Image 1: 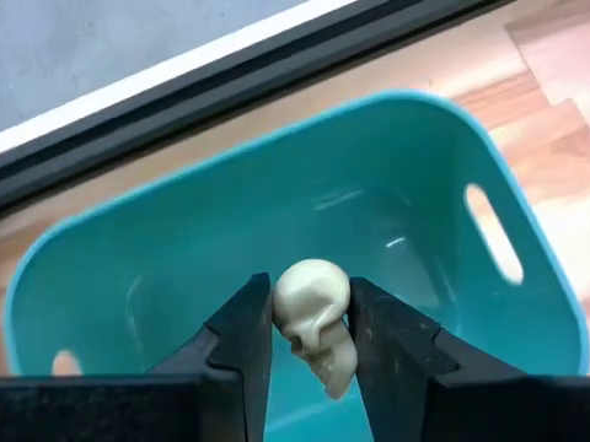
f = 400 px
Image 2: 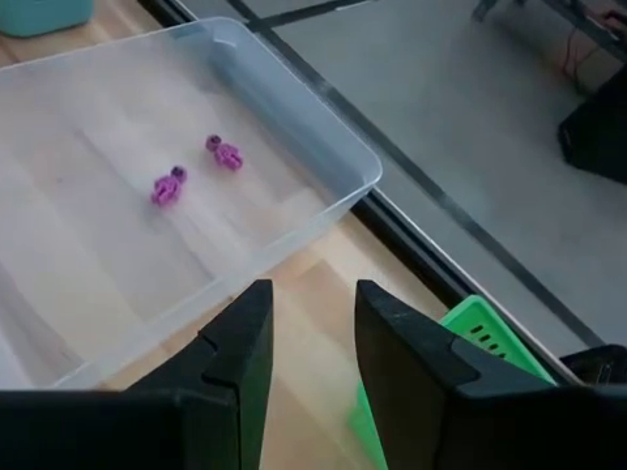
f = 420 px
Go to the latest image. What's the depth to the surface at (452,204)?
The depth is 168.8 centimetres.

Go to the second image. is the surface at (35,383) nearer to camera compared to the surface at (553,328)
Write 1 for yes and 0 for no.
1

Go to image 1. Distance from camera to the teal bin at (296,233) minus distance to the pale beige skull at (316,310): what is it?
7.4 centimetres, approximately.

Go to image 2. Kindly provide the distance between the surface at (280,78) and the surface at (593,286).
They're about 177.3 centimetres apart.

